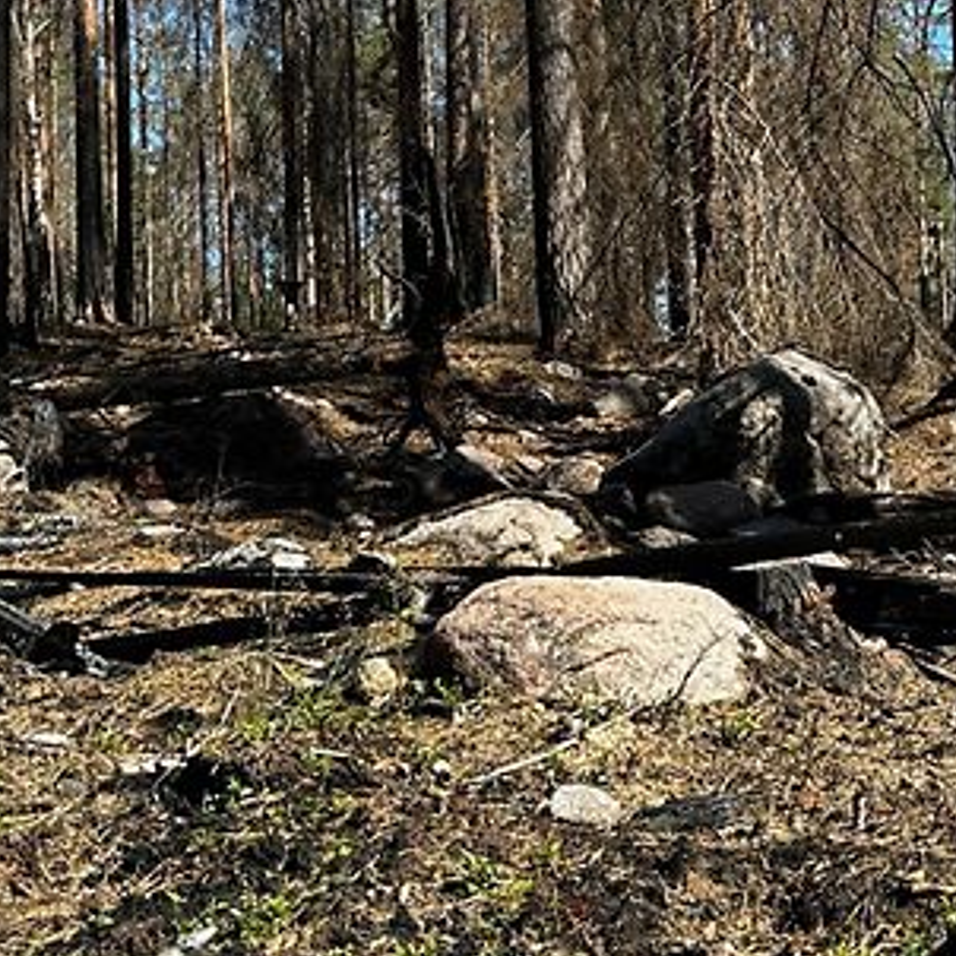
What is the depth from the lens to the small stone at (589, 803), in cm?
452.9
